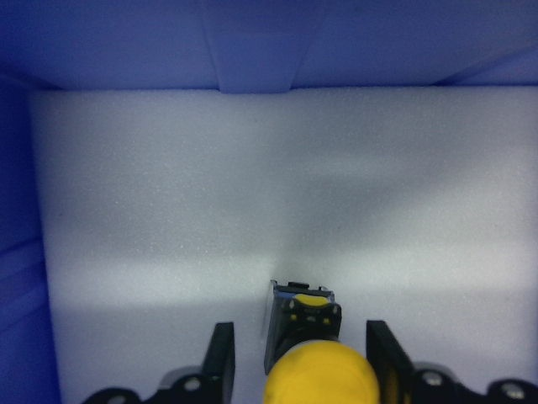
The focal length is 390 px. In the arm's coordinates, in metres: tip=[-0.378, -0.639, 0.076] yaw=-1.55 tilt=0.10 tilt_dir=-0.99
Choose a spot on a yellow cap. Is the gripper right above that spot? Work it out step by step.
Yellow cap: pixel (320, 372)
Spot straight below the gripper: (299, 343)
Error right in the picture: about 0.002 m
Error up in the picture: about 0.004 m
Picture right, in the arm's axes = (cos(yaw), sin(yaw)) = (cos(-1.55), sin(-1.55)) = (0.021, -1.000)
Picture up, in the arm's axes = (-sin(yaw), cos(yaw)) = (1.000, 0.021)
Move = error right * picture right + error up * picture up = 0.002 * (0.021, -1.000) + 0.004 * (1.000, 0.021) = (0.004, -0.002) m
New position = tip + move = (-0.378, -0.639) + (0.004, -0.002) = (-0.374, -0.641) m
Length of the move = sqrt(0.004^2 + (-0.002)^2) = 0.004 m
Lined up (within 0.02 m)? 0.004 < 0.02, so yes
